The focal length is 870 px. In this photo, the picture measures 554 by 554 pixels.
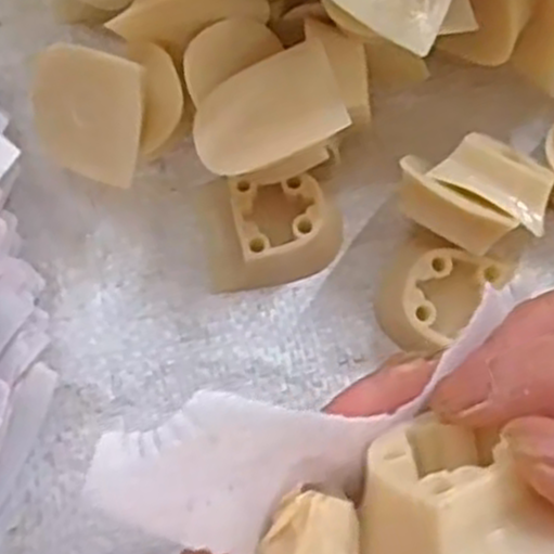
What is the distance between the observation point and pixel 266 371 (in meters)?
0.277

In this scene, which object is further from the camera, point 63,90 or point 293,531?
point 63,90

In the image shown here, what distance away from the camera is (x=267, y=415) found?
16.5cm

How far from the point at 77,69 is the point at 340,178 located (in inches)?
3.75

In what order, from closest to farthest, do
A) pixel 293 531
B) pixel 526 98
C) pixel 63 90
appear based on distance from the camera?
pixel 293 531
pixel 63 90
pixel 526 98

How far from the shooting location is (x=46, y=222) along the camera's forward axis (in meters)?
0.292

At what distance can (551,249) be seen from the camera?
11.49 inches

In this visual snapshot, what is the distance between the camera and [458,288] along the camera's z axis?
0.268 metres

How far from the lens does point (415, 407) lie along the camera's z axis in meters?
0.178

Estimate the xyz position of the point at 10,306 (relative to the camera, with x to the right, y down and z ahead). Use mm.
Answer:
(-77, 8, 255)

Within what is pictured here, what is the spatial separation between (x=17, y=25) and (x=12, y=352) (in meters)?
0.129

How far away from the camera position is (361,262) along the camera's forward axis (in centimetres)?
29.0

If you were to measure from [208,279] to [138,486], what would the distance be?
0.428 feet

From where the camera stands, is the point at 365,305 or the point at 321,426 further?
the point at 365,305

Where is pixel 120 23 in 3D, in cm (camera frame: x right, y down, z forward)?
(-4.9, -8.0, 26.6)

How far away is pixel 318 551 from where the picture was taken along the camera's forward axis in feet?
0.530

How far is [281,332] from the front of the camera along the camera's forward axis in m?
0.282

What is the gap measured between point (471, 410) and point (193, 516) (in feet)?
0.181

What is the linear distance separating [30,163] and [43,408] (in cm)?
8.3

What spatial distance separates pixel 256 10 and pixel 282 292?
93 millimetres

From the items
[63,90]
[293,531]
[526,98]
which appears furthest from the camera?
[526,98]

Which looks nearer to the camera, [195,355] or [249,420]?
[249,420]

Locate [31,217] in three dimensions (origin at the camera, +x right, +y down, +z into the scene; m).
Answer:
(-0.082, -0.020, 0.292)
